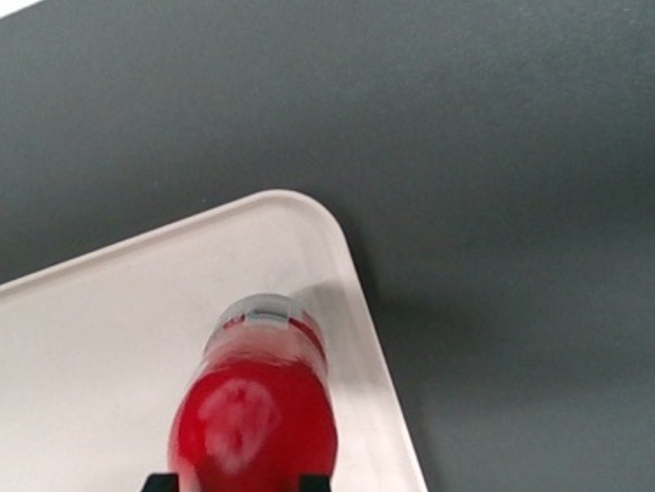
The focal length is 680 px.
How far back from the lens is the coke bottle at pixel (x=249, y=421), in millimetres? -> Approximately 160 mm.
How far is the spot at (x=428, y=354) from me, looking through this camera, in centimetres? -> Approximately 33.1 cm.
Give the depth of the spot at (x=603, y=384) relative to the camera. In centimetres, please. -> Approximately 32.6 cm.
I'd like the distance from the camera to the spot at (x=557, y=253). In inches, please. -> Approximately 12.9 in.
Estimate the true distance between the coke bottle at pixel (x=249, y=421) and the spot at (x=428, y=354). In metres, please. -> Approximately 0.185 m.
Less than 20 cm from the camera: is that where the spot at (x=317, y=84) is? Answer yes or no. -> No.
